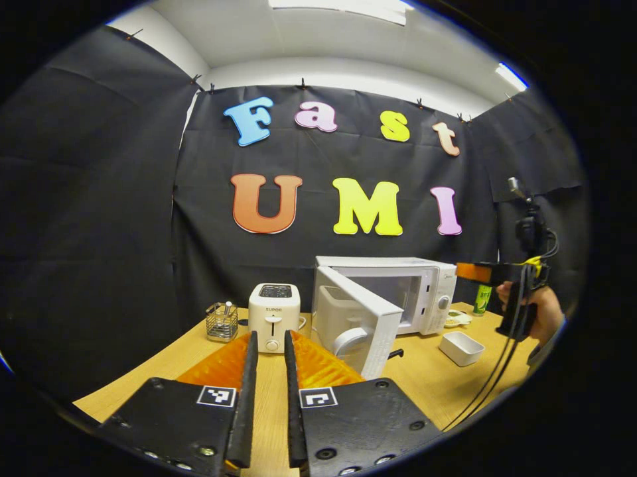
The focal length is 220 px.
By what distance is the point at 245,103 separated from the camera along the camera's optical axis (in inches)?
33.69

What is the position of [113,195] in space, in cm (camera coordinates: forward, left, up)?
(43.4, 65.1, 17.0)

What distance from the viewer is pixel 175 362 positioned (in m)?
0.288

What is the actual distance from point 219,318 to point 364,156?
3.157ft

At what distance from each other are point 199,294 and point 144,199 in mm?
493

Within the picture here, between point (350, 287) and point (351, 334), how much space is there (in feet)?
0.329

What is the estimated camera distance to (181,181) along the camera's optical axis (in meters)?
0.737

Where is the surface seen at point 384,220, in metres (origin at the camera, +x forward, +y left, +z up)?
(0.927, -0.301, 0.089)

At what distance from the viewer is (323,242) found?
2.876ft

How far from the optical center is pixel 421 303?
1.670ft

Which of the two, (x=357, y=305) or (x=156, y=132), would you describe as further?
(x=156, y=132)

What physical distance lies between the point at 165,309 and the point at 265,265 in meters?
0.464

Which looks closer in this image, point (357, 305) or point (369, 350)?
point (369, 350)

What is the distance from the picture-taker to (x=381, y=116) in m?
0.973

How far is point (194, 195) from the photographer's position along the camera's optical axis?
29.78 inches

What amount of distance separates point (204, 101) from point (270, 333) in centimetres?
125.9

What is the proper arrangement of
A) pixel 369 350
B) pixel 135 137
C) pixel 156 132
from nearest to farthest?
1. pixel 369 350
2. pixel 135 137
3. pixel 156 132

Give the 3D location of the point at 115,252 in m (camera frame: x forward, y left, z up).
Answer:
(0.447, 0.642, -0.048)

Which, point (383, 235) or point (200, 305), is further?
point (383, 235)

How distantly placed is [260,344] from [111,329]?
543mm

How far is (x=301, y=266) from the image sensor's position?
0.844 meters

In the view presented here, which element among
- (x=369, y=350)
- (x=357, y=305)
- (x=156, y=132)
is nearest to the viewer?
(x=369, y=350)

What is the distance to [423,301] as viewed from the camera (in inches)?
19.99
